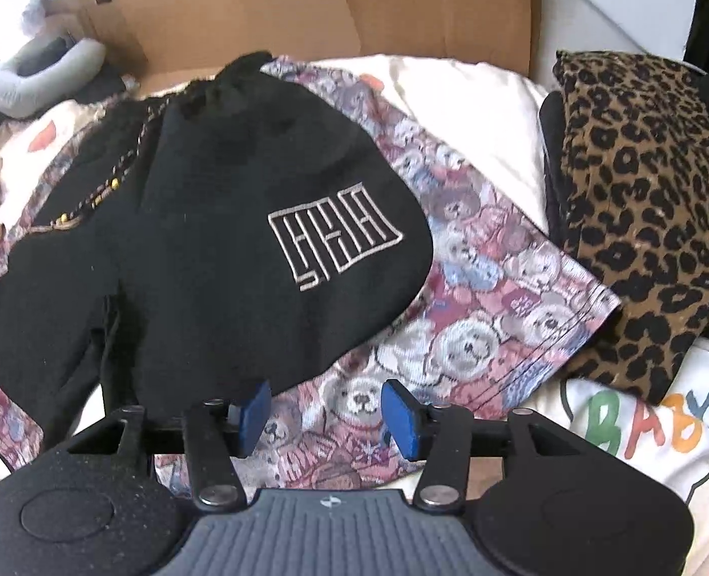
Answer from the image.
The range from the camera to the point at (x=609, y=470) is 2.2 in.
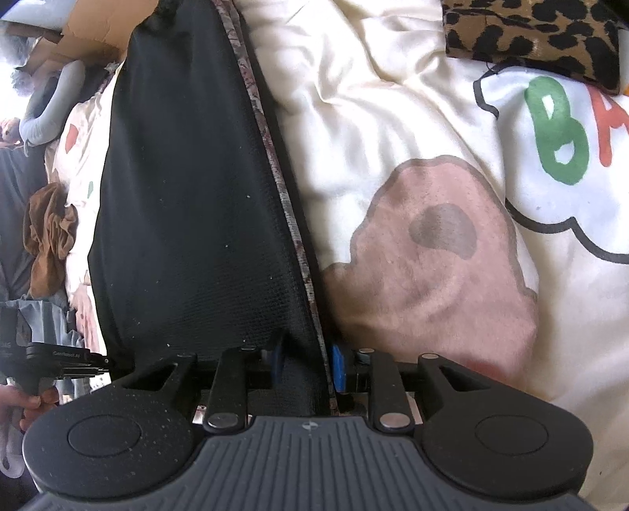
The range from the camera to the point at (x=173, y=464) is 1.5 in.
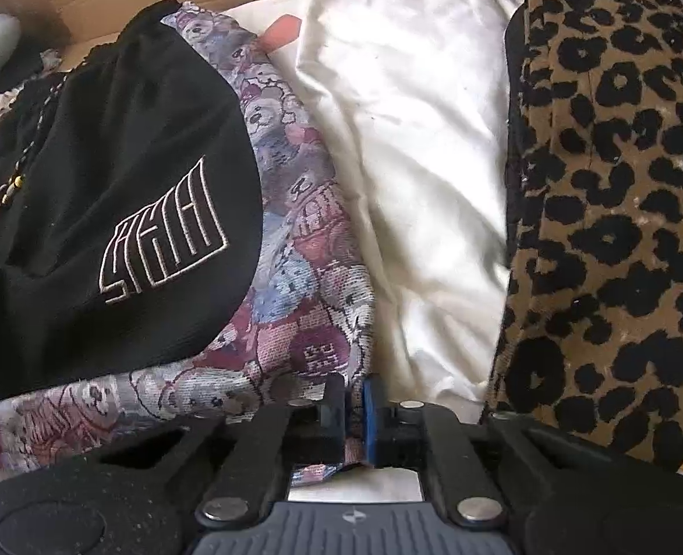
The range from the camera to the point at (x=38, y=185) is 12.3 in.
